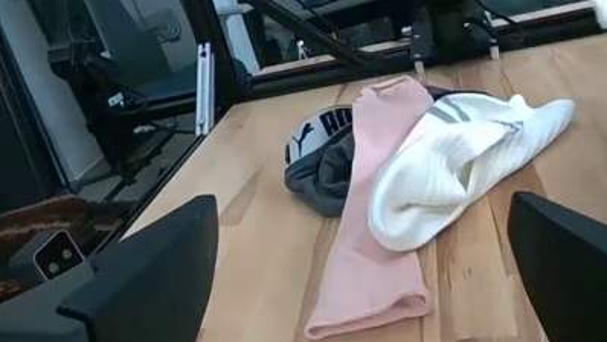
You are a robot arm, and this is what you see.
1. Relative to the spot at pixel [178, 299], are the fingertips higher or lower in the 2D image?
higher
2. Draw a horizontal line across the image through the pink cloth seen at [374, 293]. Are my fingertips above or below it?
above
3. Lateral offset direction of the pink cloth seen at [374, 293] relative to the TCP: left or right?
right
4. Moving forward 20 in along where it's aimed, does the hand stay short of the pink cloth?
nope
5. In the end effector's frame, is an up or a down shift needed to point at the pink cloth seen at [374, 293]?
down
